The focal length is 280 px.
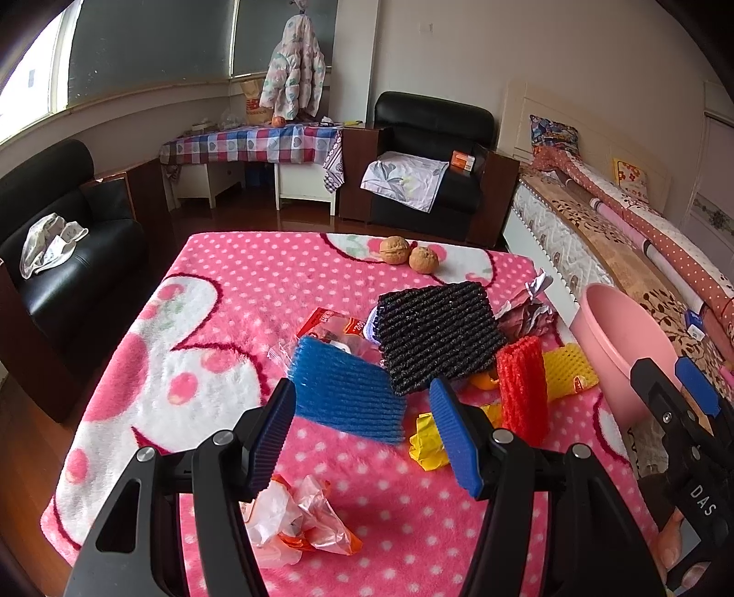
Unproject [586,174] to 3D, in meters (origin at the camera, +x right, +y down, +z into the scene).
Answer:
(1.164, -0.715, 1.015)

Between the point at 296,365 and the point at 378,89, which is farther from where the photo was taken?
the point at 378,89

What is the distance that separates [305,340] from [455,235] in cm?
156.9

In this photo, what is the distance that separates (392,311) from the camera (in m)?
0.235

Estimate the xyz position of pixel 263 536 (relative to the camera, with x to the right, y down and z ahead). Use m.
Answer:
(-0.052, 0.116, 0.104)

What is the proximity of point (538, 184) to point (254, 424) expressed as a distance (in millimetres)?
1545

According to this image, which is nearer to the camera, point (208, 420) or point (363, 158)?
point (208, 420)

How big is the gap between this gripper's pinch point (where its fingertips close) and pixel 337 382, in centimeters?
7.0

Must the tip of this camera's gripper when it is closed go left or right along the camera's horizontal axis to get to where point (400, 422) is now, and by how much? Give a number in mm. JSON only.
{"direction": "right", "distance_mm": 28}

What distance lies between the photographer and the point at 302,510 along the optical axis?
12.6 centimetres

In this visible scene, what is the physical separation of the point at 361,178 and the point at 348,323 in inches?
56.61

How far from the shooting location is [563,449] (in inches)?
7.59

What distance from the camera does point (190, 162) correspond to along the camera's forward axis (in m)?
1.557

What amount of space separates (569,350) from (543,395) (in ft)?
0.412

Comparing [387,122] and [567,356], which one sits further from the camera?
[387,122]

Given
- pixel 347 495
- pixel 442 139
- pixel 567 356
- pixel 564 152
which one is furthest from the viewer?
pixel 442 139

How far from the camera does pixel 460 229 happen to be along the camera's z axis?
1.547 meters

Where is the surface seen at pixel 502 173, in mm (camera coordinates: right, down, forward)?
(750, -747, 1278)

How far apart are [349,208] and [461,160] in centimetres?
81.3

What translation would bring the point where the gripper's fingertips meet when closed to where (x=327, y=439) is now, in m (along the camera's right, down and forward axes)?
(-0.029, 0.064, 0.070)

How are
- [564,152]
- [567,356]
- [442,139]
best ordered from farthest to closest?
[442,139] > [564,152] > [567,356]

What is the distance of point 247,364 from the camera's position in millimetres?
243

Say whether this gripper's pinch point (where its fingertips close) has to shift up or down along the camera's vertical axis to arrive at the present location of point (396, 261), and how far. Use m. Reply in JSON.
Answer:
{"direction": "up", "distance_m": 0.101}

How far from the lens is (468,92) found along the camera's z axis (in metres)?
1.516

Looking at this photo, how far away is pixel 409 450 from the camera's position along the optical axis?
19.3cm

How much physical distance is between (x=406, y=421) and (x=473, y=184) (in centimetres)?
153.4

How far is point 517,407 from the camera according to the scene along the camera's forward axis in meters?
0.168
